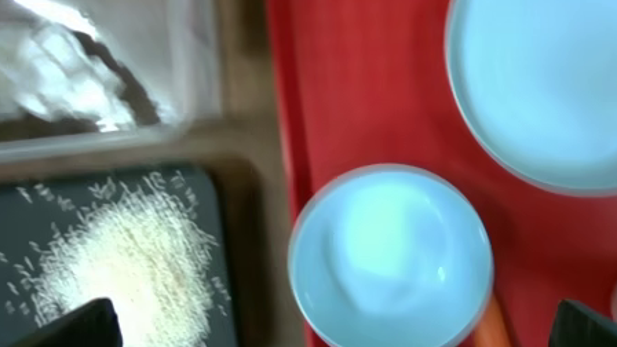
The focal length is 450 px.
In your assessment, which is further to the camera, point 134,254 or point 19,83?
point 134,254

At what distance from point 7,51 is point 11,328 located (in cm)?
20.1

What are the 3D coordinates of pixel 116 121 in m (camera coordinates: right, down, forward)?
(-0.125, -0.034, 0.299)

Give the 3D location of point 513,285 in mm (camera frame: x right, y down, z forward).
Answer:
(143, 78, 303)

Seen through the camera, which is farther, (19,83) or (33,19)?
(33,19)

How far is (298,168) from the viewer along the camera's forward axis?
0.303m

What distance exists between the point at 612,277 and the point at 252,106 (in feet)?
0.905

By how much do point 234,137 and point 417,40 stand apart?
0.463ft

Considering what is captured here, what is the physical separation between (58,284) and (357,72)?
0.859 feet

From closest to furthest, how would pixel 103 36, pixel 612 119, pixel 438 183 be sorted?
pixel 438 183
pixel 612 119
pixel 103 36

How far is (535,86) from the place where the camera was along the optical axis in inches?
11.23

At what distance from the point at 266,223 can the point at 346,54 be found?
12.9cm

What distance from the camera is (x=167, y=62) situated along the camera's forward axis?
0.313m

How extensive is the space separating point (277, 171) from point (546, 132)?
0.183 meters

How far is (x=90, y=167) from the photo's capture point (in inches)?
12.80

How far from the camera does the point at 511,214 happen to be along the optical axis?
0.979 ft

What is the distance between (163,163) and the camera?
1.048 feet

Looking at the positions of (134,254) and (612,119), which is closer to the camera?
(612,119)

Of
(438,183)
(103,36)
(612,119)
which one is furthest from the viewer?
(103,36)

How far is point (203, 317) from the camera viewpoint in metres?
0.327

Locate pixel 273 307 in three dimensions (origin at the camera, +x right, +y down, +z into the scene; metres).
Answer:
(-0.025, 0.096, 0.324)

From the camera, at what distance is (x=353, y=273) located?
0.312 metres

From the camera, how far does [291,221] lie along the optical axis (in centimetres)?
31.6
